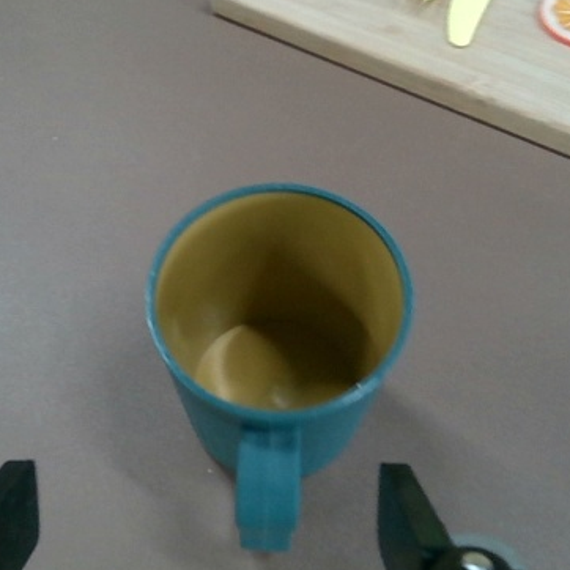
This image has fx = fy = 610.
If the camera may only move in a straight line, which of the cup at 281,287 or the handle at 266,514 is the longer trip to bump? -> the cup
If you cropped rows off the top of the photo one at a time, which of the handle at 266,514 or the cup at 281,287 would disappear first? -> the cup
